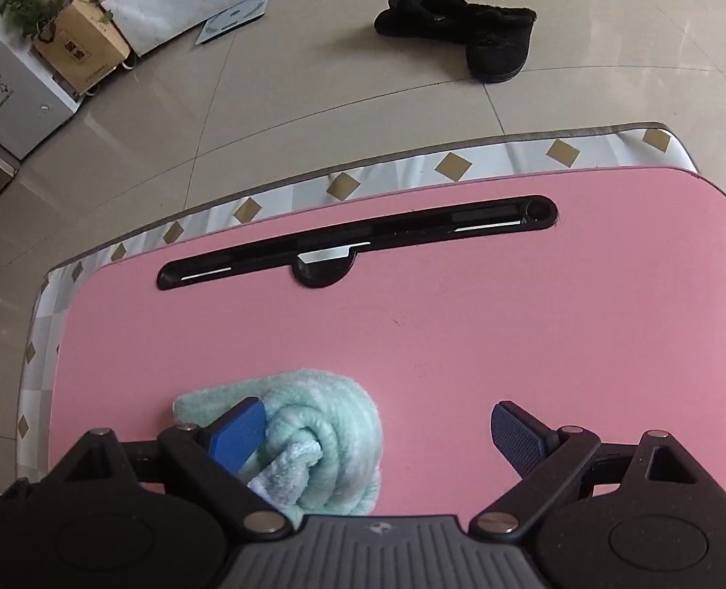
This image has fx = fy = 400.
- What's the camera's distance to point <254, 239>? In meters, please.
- 0.27 meters
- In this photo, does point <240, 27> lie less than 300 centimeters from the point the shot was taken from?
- Yes
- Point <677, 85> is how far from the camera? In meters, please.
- 0.51 meters
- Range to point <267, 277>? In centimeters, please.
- 26 centimeters
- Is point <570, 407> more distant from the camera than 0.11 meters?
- Yes
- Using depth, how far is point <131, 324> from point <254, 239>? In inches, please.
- 5 inches
